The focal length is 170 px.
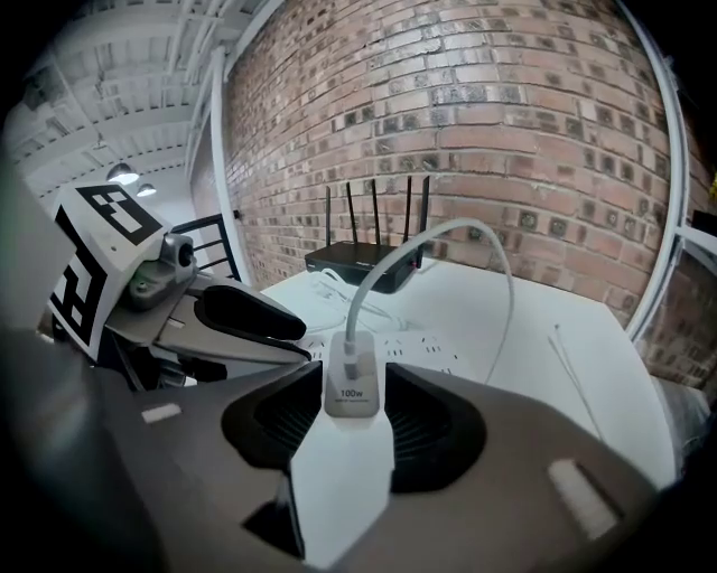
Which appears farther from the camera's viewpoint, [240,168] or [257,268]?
[257,268]

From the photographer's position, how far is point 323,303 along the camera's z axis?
29.7 cm

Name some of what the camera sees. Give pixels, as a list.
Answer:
- white charger [352, 387]

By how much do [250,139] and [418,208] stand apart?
1.173 metres

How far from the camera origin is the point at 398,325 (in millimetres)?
217

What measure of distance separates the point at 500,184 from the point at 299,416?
51.6 cm

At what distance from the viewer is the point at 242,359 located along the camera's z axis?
0.264 feet

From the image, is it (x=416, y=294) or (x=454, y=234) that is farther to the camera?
(x=454, y=234)

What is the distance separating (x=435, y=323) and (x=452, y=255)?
0.930 ft

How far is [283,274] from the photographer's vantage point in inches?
44.05

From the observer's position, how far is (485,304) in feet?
0.853

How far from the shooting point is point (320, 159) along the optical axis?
21.94 inches

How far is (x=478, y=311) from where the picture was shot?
0.811ft

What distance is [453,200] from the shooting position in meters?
0.375

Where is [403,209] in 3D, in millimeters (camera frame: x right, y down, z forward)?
(137, -214, 466)

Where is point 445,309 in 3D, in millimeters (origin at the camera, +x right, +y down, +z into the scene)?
(147, 45, 263)

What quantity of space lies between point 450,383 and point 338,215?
25.41 inches

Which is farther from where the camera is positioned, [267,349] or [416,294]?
[416,294]
